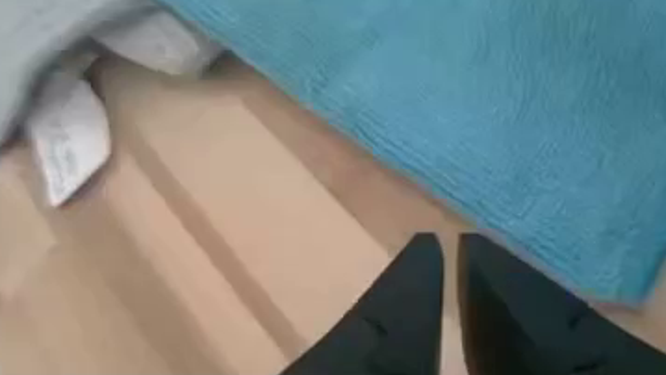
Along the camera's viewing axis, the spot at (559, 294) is 7.7 cm out.
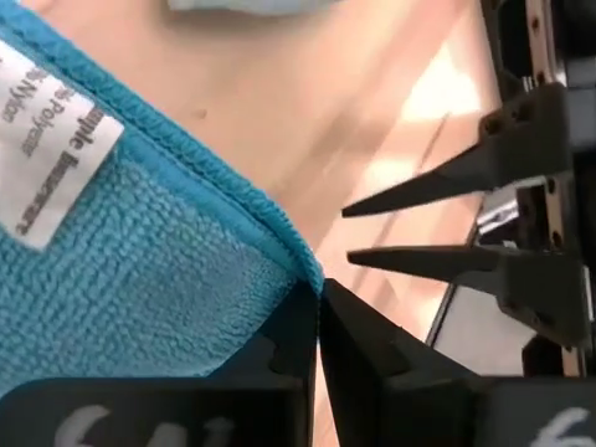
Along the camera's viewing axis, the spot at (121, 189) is 10.8 cm out.
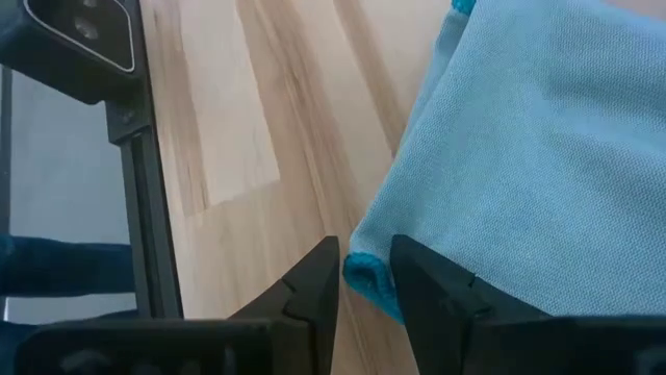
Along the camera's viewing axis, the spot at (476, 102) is 11.1 cm out.
